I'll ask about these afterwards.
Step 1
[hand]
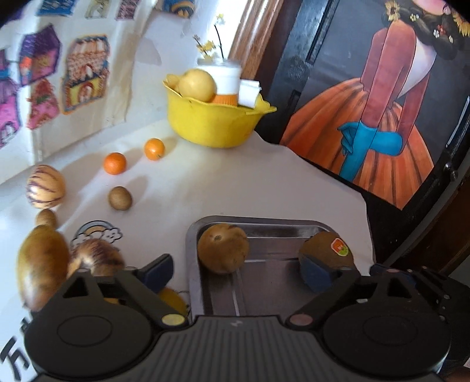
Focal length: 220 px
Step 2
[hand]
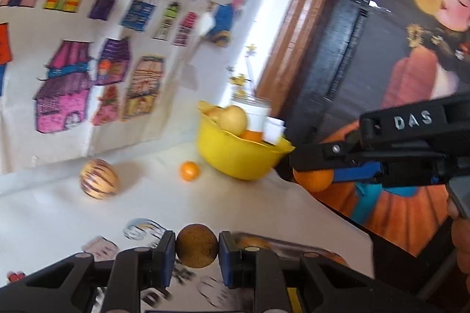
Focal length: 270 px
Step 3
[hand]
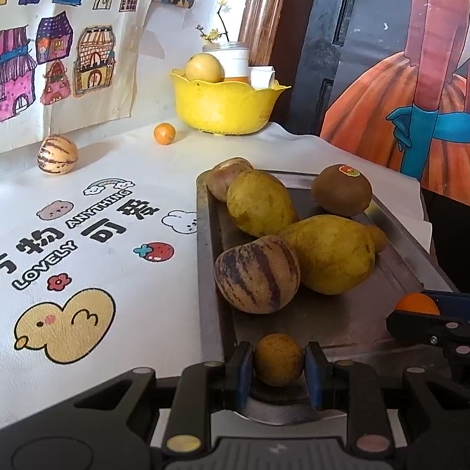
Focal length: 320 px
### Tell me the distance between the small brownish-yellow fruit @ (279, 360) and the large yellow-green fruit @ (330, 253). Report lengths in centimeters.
8.9 cm

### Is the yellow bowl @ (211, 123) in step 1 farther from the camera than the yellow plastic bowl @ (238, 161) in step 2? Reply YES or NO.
NO

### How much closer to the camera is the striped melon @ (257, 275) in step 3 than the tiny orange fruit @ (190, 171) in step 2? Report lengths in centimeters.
28.4 cm

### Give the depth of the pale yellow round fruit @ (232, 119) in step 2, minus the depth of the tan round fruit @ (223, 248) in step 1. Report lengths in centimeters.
26.7 cm

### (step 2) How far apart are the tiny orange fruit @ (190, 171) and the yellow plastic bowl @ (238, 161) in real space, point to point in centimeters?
9.8 cm

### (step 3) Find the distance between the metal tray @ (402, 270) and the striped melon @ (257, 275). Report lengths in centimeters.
15.9 cm

